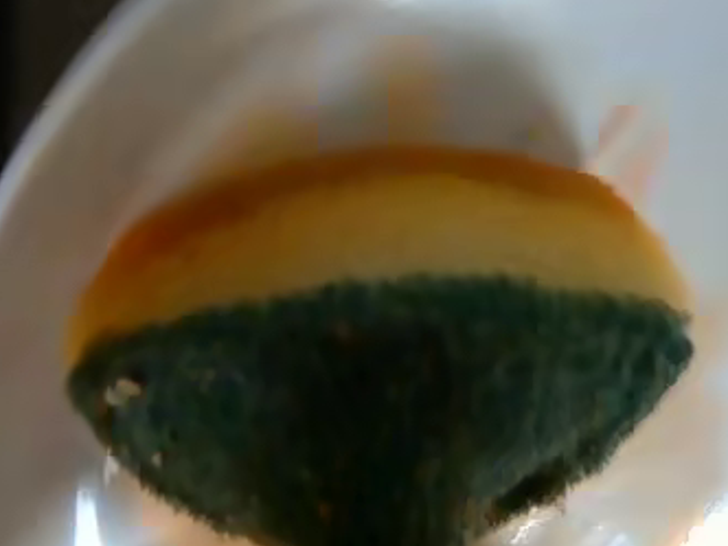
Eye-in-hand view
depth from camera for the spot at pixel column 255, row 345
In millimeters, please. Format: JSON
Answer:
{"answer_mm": 71}
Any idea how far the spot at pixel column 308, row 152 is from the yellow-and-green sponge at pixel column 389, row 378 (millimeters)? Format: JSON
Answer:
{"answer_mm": 28}
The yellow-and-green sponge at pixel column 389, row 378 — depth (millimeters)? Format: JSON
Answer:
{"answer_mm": 70}
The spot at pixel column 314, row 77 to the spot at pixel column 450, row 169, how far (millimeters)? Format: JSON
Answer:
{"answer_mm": 18}
